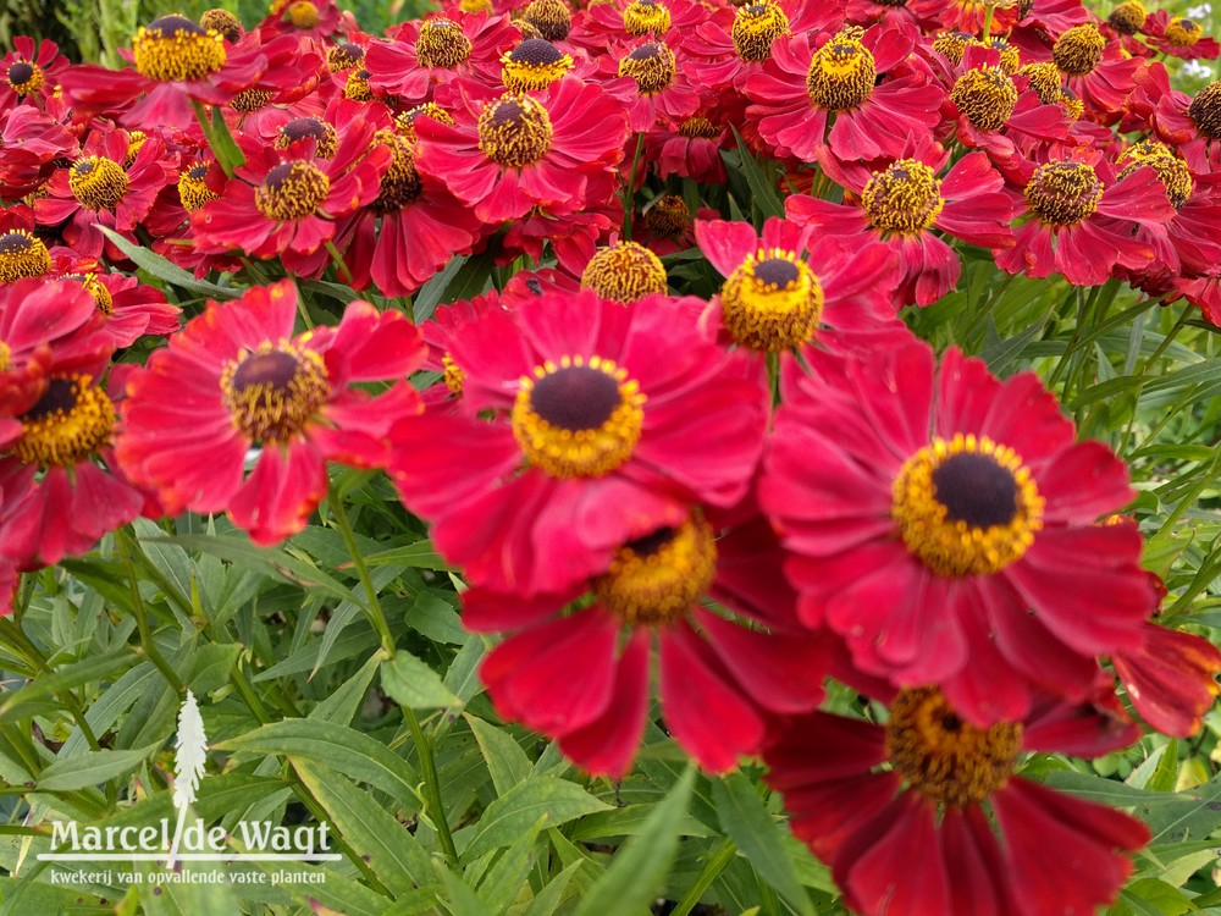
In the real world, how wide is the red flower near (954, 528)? 2.2 in
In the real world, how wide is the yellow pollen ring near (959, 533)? 0.8 in
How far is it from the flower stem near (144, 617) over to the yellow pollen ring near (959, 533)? 5.4 in
